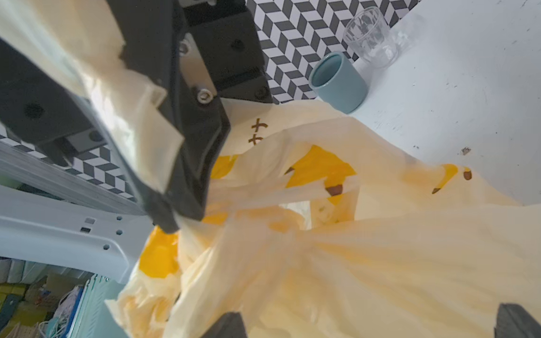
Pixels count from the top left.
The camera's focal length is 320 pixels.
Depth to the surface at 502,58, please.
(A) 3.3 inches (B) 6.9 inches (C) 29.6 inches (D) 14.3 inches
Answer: (D)
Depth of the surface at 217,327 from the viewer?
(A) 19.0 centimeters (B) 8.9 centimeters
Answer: (B)
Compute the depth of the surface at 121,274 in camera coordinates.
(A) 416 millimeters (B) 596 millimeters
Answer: (A)
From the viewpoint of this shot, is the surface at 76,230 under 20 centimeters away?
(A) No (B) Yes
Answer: (A)
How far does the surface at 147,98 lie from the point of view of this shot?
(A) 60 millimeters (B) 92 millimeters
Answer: (B)
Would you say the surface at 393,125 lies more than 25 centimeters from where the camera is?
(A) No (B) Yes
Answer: (B)
